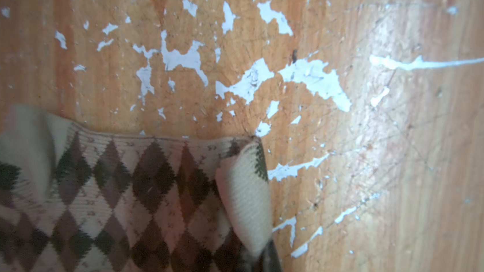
end effector tip to the beige argyle sock at pixel (123, 197) distance (centimetres)	8
